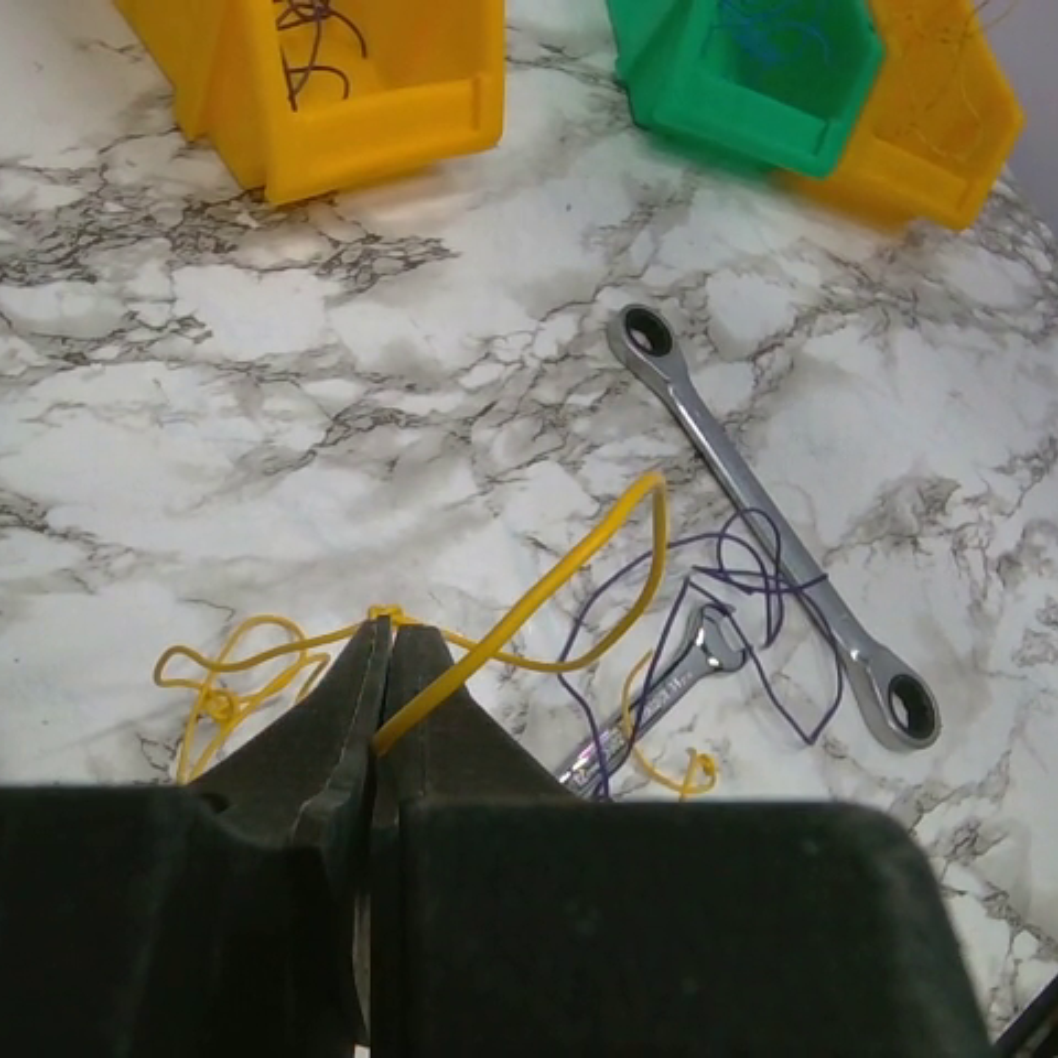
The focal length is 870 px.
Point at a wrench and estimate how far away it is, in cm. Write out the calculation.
Position in the image: (895, 699)
Edges: (626, 308), (923, 745)
Apparent span = sqrt((923 - 626)**2 + (745 - 308)**2) = 528 px
Actual span ~ 23.0 cm
Depth = focal length * actual span / apparent span = 870 * 23.0 / 528 = 37.9 cm
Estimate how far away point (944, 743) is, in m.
0.385
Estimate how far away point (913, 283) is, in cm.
53.5
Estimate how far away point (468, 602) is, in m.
0.308
